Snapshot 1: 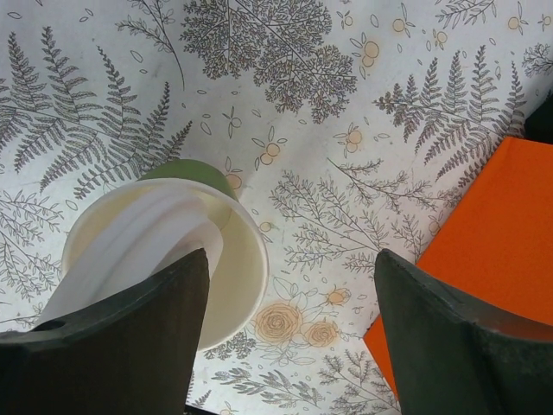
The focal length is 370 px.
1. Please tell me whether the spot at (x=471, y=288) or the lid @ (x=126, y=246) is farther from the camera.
spot at (x=471, y=288)
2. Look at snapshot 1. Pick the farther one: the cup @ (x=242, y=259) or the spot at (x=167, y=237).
cup @ (x=242, y=259)
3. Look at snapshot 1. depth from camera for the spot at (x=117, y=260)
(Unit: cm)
13.8
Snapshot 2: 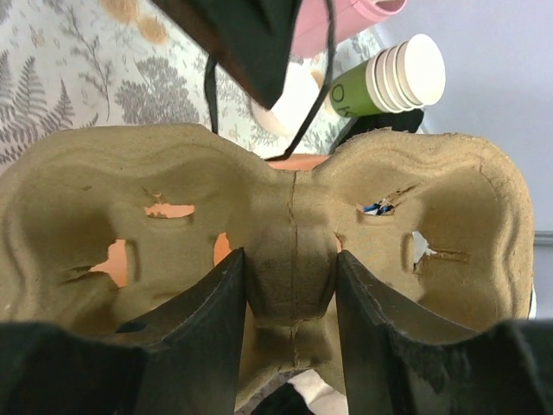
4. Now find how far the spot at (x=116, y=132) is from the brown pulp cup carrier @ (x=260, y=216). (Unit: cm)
6.0
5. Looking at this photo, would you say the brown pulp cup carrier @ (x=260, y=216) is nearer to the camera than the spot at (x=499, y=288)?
yes
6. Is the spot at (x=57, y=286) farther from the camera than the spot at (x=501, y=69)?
no
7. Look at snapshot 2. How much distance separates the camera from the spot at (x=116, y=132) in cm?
13.6
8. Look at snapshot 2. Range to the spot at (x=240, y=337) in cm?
11.8
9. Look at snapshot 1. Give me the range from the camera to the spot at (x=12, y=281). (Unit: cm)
27.2
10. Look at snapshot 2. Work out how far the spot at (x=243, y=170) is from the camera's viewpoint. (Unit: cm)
13.5
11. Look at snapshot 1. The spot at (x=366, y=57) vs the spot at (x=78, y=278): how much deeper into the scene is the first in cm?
11.8
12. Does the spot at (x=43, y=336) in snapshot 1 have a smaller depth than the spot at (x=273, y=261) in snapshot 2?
yes
